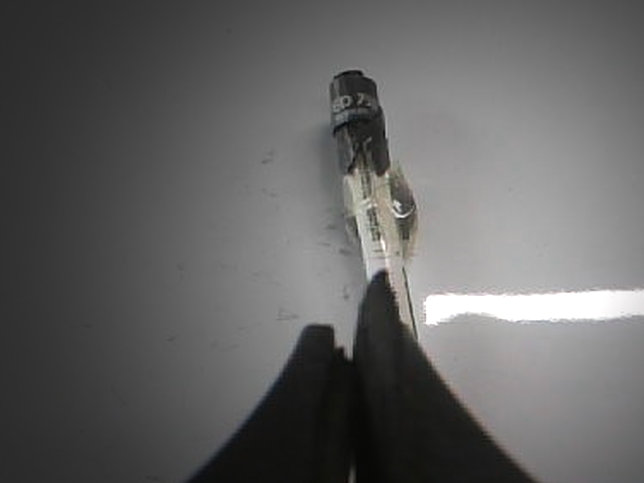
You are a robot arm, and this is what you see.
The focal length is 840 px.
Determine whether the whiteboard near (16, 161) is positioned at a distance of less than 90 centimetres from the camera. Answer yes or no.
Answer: yes
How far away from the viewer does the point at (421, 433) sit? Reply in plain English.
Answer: Approximately 8.9 centimetres.
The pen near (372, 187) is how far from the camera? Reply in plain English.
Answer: That's 26.8 centimetres.
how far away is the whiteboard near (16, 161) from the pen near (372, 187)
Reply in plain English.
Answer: Roughly 17.3 centimetres.
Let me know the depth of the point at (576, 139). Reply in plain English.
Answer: 34.7 centimetres.
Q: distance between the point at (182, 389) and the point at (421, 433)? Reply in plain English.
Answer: About 26.6 centimetres apart.
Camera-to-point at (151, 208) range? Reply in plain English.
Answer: About 35.5 centimetres from the camera.
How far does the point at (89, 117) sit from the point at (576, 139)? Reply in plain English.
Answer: Close to 20.7 centimetres.
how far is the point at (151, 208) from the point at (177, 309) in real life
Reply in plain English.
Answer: Estimated: 4.4 centimetres.
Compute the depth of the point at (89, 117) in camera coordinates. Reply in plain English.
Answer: Estimated at 36.2 centimetres.
